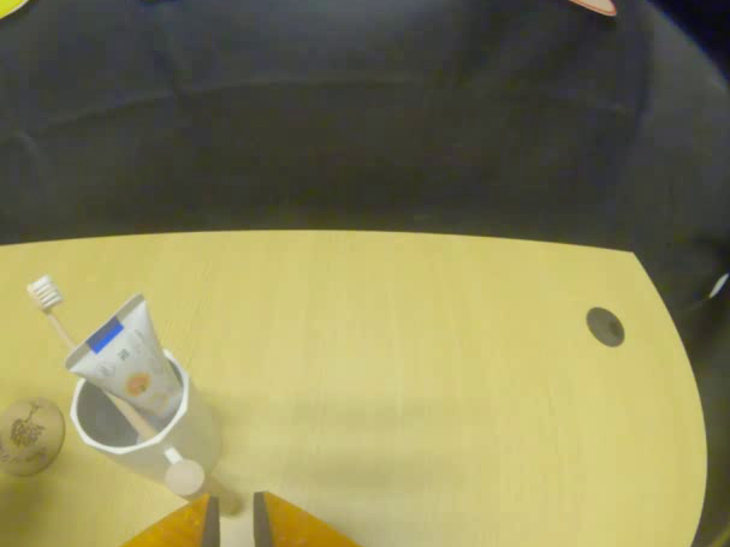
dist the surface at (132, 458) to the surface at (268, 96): 0.44 m
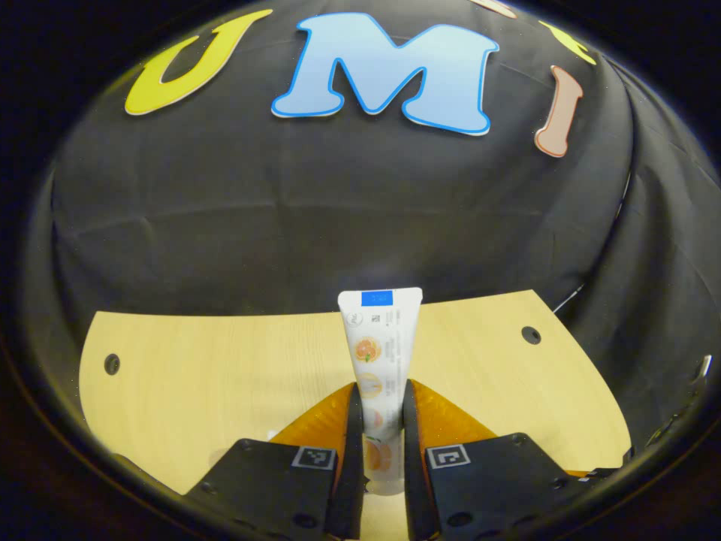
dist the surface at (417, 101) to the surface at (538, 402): 0.61 m
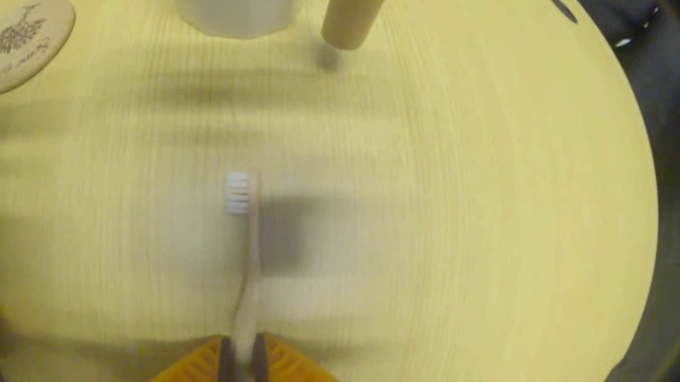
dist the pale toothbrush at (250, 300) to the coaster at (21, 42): 0.24 m
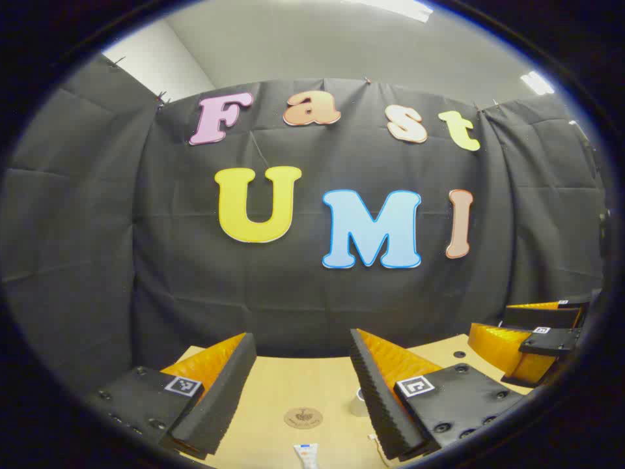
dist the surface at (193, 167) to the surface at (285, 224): 0.42 m
